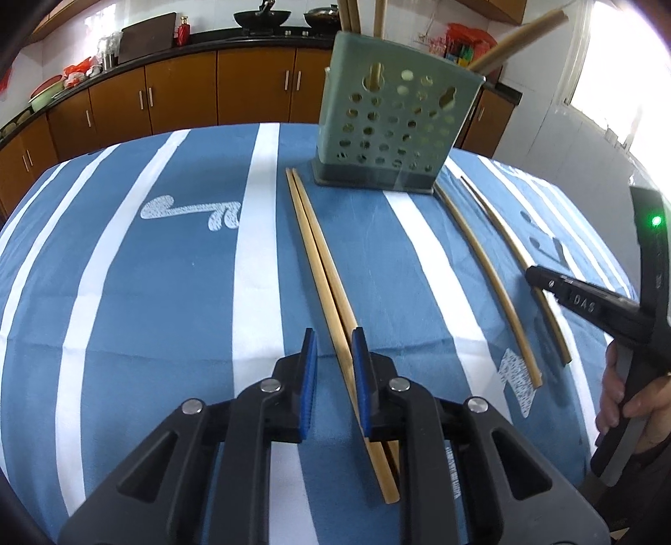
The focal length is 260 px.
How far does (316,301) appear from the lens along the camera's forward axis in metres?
0.15

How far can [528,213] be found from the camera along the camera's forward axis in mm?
305

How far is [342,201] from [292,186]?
4.7 centimetres

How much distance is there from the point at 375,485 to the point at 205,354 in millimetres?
110

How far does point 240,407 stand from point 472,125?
1.91 metres

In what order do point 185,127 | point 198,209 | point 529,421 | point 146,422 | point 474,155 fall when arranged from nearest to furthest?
point 146,422, point 529,421, point 198,209, point 474,155, point 185,127

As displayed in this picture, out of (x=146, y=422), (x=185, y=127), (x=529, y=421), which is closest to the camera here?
(x=146, y=422)

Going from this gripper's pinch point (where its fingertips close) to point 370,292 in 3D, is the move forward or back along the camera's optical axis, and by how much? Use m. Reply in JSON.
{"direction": "forward", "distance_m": 0.034}

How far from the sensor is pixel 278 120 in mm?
1159

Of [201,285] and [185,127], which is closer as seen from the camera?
[201,285]

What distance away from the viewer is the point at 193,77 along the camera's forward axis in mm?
820

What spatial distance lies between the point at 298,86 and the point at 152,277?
1.29 m

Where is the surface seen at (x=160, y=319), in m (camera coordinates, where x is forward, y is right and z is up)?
(0.127, -0.104, -0.027)

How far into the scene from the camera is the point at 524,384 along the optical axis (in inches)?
5.29

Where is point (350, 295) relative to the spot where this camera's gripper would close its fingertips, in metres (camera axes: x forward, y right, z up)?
(0.030, 0.010, 0.021)

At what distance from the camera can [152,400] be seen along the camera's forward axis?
0.10m

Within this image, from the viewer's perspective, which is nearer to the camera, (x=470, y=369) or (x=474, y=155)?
(x=470, y=369)

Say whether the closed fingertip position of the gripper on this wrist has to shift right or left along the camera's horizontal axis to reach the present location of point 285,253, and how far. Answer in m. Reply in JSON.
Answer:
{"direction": "left", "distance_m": 0.033}

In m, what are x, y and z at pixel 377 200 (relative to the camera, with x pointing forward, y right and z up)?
(0.232, 0.040, 0.068)

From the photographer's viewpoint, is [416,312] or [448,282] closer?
[416,312]

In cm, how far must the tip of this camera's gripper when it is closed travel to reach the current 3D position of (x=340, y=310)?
2.4

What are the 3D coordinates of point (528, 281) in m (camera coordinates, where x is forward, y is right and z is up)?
(0.198, 0.187, -0.008)

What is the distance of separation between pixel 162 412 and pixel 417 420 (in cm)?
12.0

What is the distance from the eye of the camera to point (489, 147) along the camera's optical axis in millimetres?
1515

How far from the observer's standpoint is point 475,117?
1.30m

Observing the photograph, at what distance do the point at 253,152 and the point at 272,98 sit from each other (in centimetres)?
110.7

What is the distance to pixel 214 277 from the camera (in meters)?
0.15
